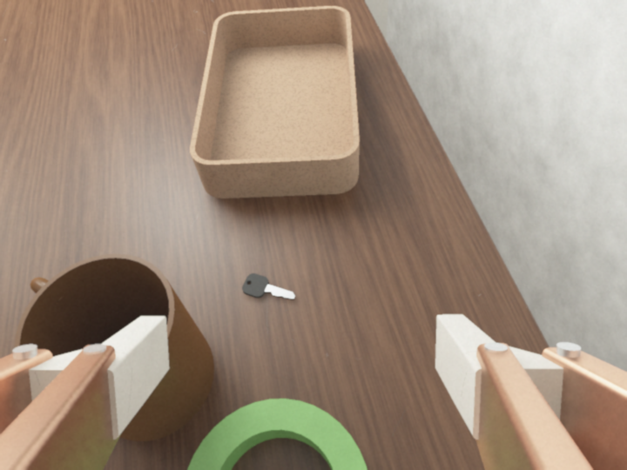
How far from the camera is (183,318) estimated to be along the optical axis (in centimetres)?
29.8

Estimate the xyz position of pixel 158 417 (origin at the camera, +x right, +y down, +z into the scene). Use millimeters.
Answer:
(-98, 115, 308)

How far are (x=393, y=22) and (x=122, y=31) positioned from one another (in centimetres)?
101.4

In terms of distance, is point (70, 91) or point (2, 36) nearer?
point (70, 91)

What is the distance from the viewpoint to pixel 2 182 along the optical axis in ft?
1.584

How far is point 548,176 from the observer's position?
83.3 cm

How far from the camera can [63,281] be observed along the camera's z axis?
0.303 meters

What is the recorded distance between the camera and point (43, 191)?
1.550 feet

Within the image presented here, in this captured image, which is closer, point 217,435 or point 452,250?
point 217,435

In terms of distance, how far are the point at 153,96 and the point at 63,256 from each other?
211 mm

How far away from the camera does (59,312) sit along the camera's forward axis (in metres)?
0.312

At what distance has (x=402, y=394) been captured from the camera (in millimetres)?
344

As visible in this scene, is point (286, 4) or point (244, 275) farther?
point (286, 4)

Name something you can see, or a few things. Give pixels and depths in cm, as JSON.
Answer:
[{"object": "mug", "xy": [108, 308], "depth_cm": 34.7}, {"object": "tray", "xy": [278, 105], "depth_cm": 51.5}, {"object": "key", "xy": [263, 287], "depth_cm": 39.5}]

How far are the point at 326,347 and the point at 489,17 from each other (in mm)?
790

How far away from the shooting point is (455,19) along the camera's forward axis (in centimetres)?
103.8

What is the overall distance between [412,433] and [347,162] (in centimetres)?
21.8

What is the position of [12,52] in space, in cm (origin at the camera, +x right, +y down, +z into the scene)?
(-37.2, -22.6, 60.4)
